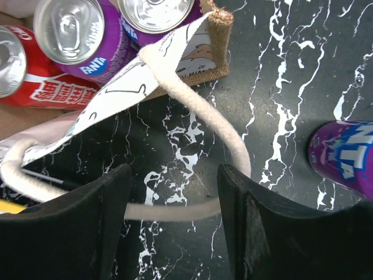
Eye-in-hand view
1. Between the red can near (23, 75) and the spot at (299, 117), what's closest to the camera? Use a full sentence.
Of the red can near (23, 75) and the spot at (299, 117), nearest the camera position is the red can near (23, 75).
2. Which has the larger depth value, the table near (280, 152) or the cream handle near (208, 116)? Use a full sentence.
Out of the table near (280, 152) and the cream handle near (208, 116), the one further from the camera is the table.
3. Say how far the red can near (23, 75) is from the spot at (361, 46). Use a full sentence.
The spot at (361, 46) lies at a distance from the red can near (23, 75) of about 317 millimetres.
